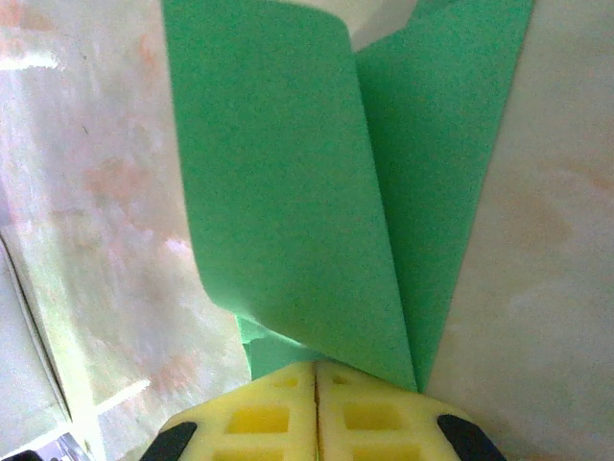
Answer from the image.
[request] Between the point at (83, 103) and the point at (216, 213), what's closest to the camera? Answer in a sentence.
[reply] The point at (83, 103) and the point at (216, 213) differ in depth, and the closer of them is the point at (216, 213).
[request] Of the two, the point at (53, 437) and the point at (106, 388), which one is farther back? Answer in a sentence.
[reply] Depth comparison of the point at (53, 437) and the point at (106, 388): the farther is the point at (53, 437).
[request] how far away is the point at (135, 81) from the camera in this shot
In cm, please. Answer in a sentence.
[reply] The point at (135, 81) sits 11.7 cm from the camera.
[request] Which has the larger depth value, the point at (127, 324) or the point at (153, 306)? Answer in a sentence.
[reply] Of the point at (127, 324) and the point at (153, 306), the one sitting further away is the point at (127, 324).
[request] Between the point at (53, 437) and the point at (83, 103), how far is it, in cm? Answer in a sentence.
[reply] As the crow flies, the point at (83, 103) to the point at (53, 437) is 43.9 cm.
